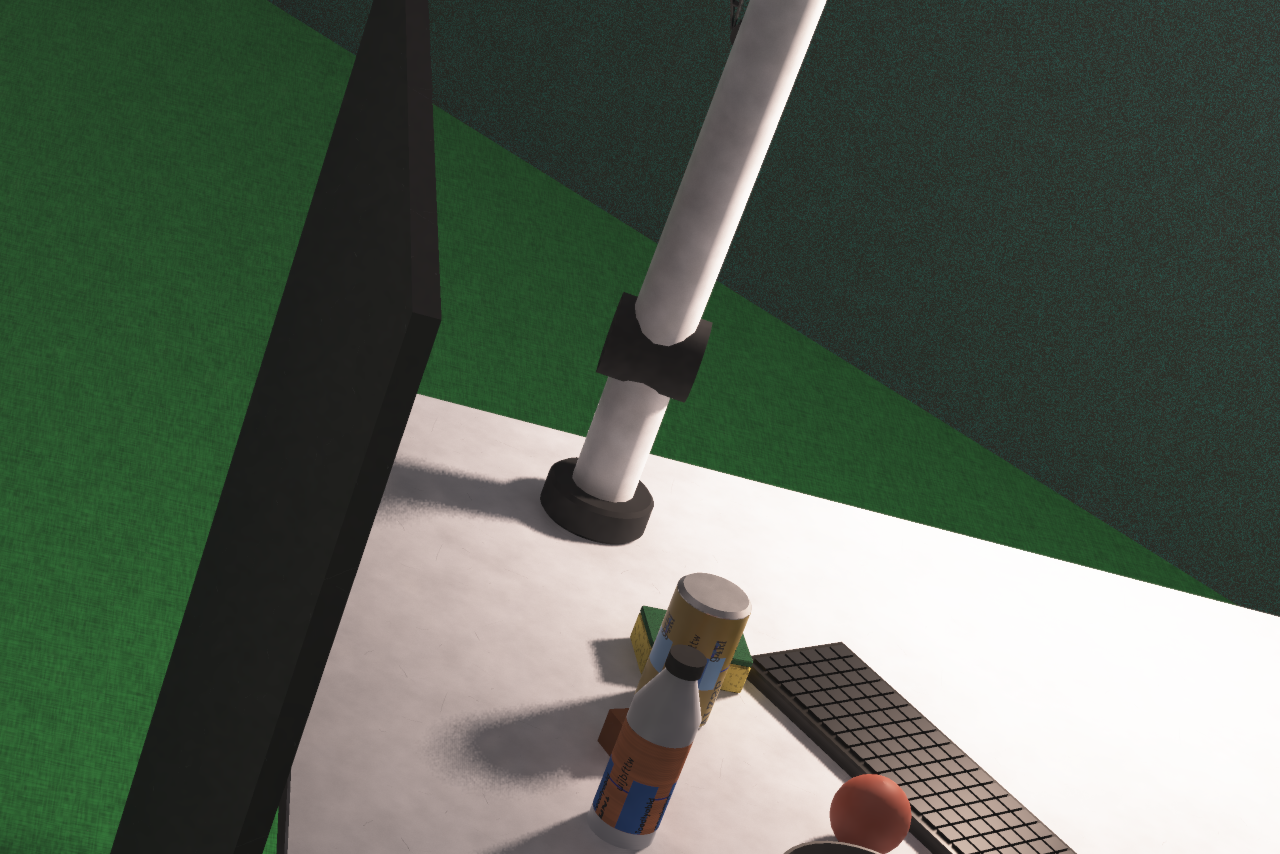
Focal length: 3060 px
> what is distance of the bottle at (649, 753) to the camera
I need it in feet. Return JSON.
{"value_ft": 7.7}
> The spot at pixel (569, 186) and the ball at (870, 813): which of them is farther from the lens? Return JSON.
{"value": "spot at pixel (569, 186)"}
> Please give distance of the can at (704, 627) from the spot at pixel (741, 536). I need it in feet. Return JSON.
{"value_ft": 1.3}
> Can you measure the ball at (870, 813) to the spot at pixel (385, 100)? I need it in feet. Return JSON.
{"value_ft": 2.3}
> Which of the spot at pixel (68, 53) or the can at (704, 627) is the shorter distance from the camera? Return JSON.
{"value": "can at (704, 627)"}
